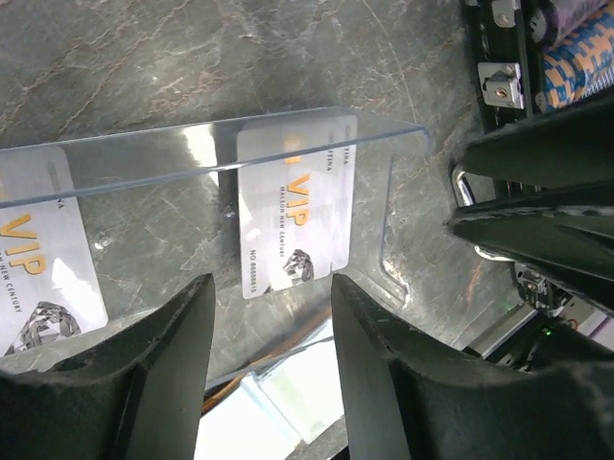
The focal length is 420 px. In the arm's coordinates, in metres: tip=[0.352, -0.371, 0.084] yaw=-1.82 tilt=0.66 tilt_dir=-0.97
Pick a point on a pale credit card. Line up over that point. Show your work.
Pale credit card: at (7, 254)
Spot straight below the gripper: (207, 219)
Gap right in the picture ≈ -0.087 m
Gap up in the picture ≈ 0.001 m
Picture right, in the arm's axes = (cos(yaw), sin(yaw)) = (cos(-1.82), sin(-1.82)) = (-0.247, -0.969)
Picture up, in the arm's axes = (-sin(yaw), cos(yaw)) = (0.969, -0.247)
Move = gap right × picture right + gap up × picture up = -0.087 × (-0.247, -0.969) + 0.001 × (0.969, -0.247) = (0.022, 0.084) m
Goal = tip + move = (0.352, -0.371) + (0.022, 0.084) = (0.374, -0.287) m
Distance to move = √(0.022² + 0.084²) = 0.087 m
Already lined up (within 0.02 m)? 0.087 ≥ 0.02, so no
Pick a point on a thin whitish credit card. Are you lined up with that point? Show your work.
Thin whitish credit card: at (295, 191)
Spot straight below the gripper: (207, 219)
Gap right in the picture ≈ 0.041 m
Gap up in the picture ≈ 0.014 m
Picture right, in the arm's axes = (cos(yaw), sin(yaw)) = (cos(-1.82), sin(-1.82)) = (-0.247, -0.969)
Picture up, in the arm's axes = (-sin(yaw), cos(yaw)) = (0.969, -0.247)
Move = gap right × picture right + gap up × picture up = 0.041 × (-0.247, -0.969) + 0.014 × (0.969, -0.247) = (0.003, -0.043) m
Goal = tip + move = (0.352, -0.371) + (0.003, -0.043) = (0.355, -0.414) m
Distance to move = √(0.003² + (-0.043)²) = 0.043 m
Lined up (within 0.02 m)? 0.043 ≥ 0.02, so no
